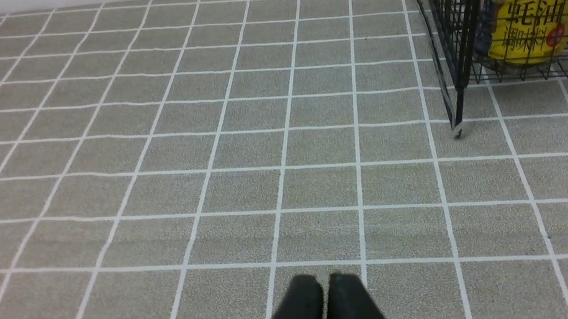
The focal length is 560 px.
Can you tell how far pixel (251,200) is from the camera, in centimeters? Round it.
34 cm
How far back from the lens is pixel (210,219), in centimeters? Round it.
33 cm
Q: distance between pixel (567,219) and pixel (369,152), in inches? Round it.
5 in
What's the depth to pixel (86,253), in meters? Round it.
0.32 m
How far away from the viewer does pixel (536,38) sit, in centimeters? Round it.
32 cm
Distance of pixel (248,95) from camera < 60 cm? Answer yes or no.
yes
